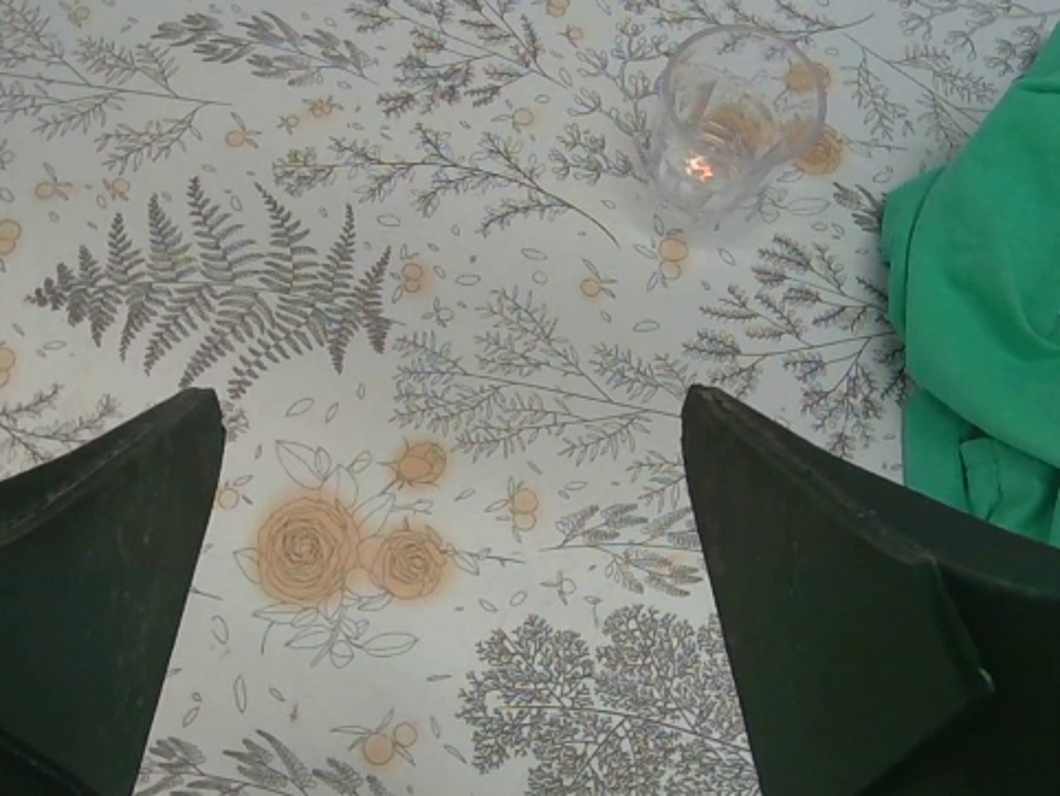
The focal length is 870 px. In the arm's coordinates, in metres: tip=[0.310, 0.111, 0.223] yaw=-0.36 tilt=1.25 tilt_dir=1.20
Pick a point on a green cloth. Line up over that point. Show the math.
Green cloth: pixel (1021, 249)
Going straight down, the gripper lands at: (447, 538)
Error right in the image ≈ 0.220 m
Error up in the image ≈ 0.101 m
Image right, in the arm's axes = (cos(yaw), sin(yaw)) = (cos(-0.36), sin(-0.36)) = (0.936, -0.352)
Image up, in the arm's axes = (-sin(yaw), cos(yaw)) = (0.352, 0.936)
Move = error right × image right + error up × image up = 0.220 × (0.936, -0.352) + 0.101 × (0.352, 0.936) = (0.241, 0.017) m
New position = tip + move = (0.310, 0.111) + (0.241, 0.017) = (0.551, 0.128) m
Distance to move = √(0.241² + 0.017²) = 0.242 m
Lined up already (within 0.02 m)? 0.242 ≥ 0.02, so no
